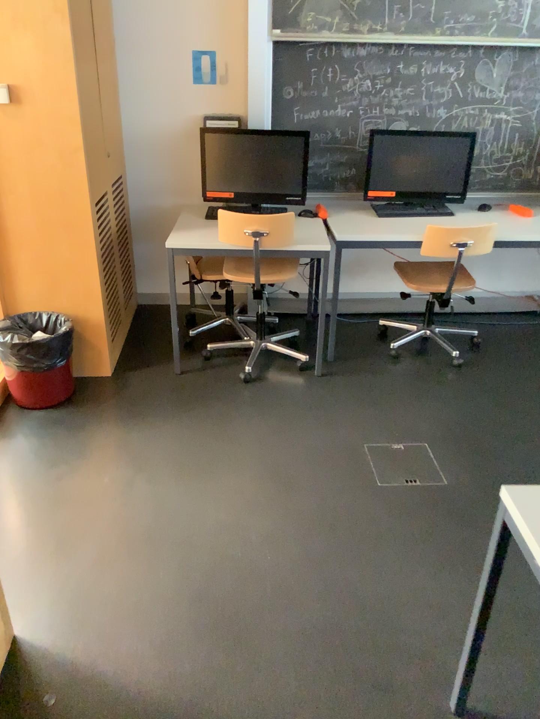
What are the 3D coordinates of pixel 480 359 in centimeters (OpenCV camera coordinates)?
(123, 5, 347)

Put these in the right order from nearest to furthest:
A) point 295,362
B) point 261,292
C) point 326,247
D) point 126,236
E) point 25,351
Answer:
point 25,351, point 326,247, point 295,362, point 126,236, point 261,292

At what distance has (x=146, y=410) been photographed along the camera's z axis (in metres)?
2.88

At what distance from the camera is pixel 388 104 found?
351cm

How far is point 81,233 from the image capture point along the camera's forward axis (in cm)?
281

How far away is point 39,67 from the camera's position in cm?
252

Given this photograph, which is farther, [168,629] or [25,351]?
[25,351]

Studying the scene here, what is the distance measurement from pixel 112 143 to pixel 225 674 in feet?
8.60

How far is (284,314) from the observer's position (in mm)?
3938

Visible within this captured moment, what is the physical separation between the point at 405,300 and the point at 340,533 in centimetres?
228

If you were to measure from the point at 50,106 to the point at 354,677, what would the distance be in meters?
2.48

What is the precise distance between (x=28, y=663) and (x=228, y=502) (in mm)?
856

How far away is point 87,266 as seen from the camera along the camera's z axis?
287cm

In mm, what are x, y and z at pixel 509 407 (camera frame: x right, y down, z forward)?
(1196, 277, 2971)

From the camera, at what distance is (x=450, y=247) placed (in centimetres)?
313

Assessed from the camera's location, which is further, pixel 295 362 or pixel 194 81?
pixel 194 81

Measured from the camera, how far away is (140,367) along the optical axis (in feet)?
10.7

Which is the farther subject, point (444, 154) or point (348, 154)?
point (348, 154)

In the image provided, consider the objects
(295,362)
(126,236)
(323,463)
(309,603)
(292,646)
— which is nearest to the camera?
(292,646)

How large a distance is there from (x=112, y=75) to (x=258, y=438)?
7.00ft

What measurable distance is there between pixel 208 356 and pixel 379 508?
147cm

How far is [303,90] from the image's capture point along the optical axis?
3.47m

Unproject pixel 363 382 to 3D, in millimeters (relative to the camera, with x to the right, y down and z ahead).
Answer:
(502, 162, 3191)
